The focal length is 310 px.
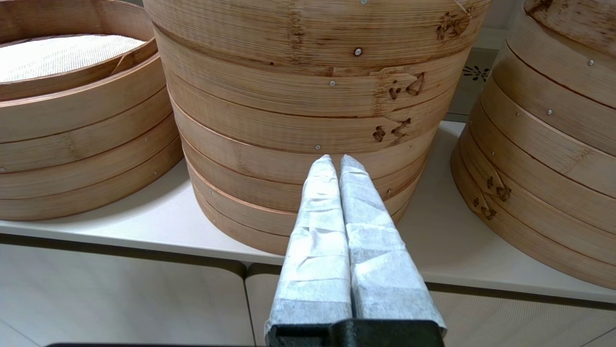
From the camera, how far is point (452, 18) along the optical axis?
0.492ft

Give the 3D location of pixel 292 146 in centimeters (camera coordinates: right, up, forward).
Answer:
(-1.0, 1.7, 18.3)

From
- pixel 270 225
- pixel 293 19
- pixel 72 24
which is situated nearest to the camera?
pixel 293 19

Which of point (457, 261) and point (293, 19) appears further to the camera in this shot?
point (457, 261)

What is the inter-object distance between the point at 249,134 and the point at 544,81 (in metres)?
0.20

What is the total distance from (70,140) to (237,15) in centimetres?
18.8

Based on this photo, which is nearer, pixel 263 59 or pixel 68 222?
pixel 263 59

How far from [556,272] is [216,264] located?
0.30m

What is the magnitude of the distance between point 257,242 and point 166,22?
0.17m

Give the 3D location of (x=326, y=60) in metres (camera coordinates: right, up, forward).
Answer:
(0.008, 0.054, 0.148)

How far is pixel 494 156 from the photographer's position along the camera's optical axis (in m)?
0.27

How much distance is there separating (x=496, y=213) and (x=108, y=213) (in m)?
0.35

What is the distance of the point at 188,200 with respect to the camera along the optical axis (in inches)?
11.65

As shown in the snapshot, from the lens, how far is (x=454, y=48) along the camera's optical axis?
16.7cm

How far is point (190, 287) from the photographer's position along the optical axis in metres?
0.32

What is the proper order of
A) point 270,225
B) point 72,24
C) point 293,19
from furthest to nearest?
1. point 72,24
2. point 270,225
3. point 293,19

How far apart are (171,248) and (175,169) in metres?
0.09

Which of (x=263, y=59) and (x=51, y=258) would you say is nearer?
(x=263, y=59)

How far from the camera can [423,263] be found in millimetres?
268

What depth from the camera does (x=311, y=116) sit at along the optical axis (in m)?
0.17

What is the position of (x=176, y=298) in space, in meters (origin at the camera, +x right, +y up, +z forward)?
(-0.147, -0.136, 0.339)

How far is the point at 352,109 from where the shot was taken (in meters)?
0.17

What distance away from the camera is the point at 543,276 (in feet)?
0.85
